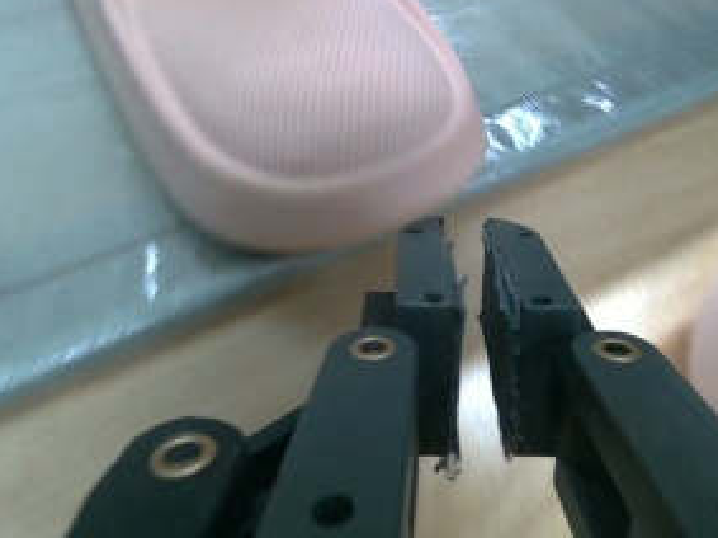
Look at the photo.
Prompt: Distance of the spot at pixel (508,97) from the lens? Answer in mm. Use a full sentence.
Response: The camera is separated from the spot at pixel (508,97) by 188 millimetres.

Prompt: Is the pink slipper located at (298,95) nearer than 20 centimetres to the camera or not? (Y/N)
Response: Y

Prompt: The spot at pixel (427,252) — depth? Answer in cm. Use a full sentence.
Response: The depth of the spot at pixel (427,252) is 8.5 centimetres.

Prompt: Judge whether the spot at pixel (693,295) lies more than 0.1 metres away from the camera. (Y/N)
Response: Y

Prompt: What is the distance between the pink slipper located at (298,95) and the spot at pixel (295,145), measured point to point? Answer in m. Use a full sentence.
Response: The spot at pixel (295,145) lies at a distance from the pink slipper located at (298,95) of about 0.019 metres.

